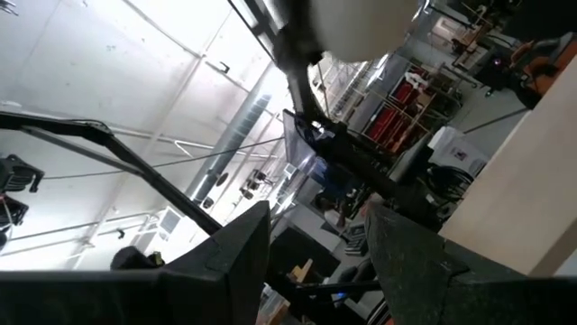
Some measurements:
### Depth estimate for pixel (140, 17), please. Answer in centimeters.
243.3 centimeters

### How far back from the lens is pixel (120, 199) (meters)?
3.451 meters

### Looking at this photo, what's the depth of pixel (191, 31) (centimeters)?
291.6 centimeters

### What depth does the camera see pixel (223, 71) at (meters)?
3.604 meters

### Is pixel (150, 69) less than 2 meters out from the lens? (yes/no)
No

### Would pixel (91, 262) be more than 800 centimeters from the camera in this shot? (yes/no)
No

